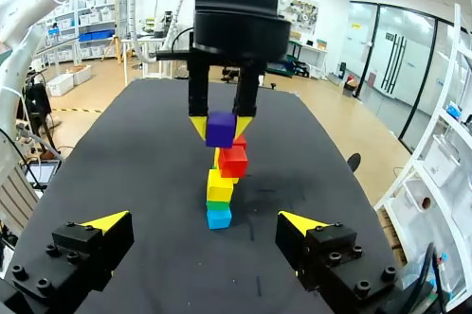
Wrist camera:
depth of the yellow cube located at (219, 186)
~24 cm
how far away is the purple cube located at (221, 122) from the camera in this shot
~21 cm
Determine the physical width of the red cube located at (231, 158).
~3 cm
What's the purple cube located at (221, 122)'s width?
~3 cm
